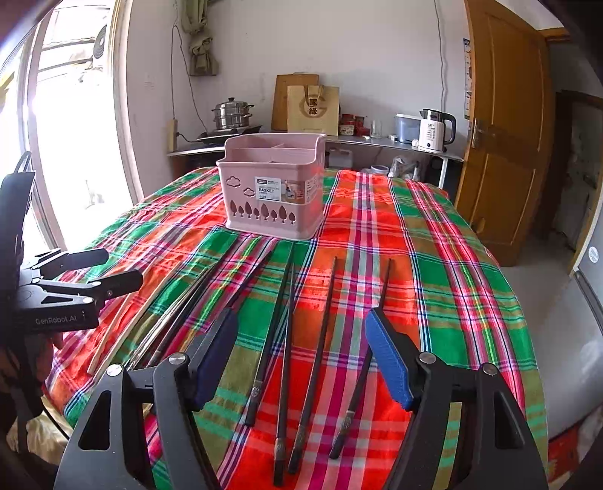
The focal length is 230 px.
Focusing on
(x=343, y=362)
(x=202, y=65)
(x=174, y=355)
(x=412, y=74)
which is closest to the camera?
(x=174, y=355)

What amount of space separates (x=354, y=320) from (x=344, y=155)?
1.430m

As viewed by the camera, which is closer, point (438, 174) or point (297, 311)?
point (297, 311)

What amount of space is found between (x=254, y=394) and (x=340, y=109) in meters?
1.678

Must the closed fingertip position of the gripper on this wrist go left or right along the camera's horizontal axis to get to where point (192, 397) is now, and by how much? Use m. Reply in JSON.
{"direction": "left", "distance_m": 0.035}

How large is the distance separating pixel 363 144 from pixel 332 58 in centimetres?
78.4

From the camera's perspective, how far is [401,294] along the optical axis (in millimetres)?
235

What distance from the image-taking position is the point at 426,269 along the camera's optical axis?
264mm

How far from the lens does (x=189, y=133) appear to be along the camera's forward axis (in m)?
1.438

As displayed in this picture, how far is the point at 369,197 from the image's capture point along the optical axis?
46.4cm

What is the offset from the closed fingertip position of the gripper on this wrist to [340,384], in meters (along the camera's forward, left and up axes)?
(0.030, -0.031, -0.066)

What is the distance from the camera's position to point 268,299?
23.6cm

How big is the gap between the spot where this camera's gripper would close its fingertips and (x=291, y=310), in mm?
93

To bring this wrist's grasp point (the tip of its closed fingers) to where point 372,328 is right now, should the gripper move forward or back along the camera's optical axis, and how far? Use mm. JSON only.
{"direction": "back", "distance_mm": 25}

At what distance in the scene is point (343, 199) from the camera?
0.453 meters

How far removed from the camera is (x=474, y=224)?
117.5cm

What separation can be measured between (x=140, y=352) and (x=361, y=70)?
1.769 meters

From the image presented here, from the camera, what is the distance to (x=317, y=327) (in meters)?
0.206

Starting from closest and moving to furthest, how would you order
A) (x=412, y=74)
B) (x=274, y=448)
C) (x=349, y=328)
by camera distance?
(x=274, y=448) → (x=349, y=328) → (x=412, y=74)

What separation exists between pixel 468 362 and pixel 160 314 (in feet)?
1.035

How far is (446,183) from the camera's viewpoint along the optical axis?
111.1 centimetres

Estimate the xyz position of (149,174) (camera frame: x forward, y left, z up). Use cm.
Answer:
(120.7, 97.4, 50.8)

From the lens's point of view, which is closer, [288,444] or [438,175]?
[288,444]

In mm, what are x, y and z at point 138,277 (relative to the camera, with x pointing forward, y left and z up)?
(159, 135, -21)

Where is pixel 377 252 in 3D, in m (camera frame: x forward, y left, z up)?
(0.297, -0.103, 0.000)

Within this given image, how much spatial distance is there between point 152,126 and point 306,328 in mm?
1566

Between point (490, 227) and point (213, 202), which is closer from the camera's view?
point (213, 202)
